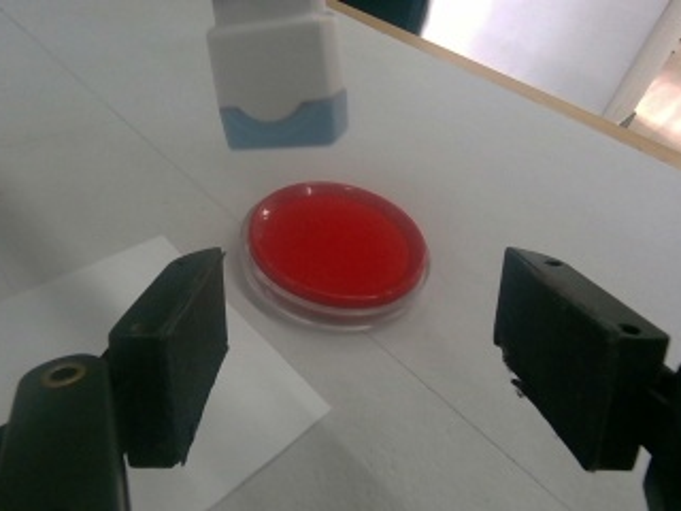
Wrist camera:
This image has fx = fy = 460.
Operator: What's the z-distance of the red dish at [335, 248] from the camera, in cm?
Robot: 19.1 cm.
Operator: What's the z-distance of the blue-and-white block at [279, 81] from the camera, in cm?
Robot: 7.9 cm.
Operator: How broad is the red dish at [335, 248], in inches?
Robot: 2.9 in.
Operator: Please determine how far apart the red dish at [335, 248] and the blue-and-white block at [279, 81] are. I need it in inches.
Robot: 4.6 in.
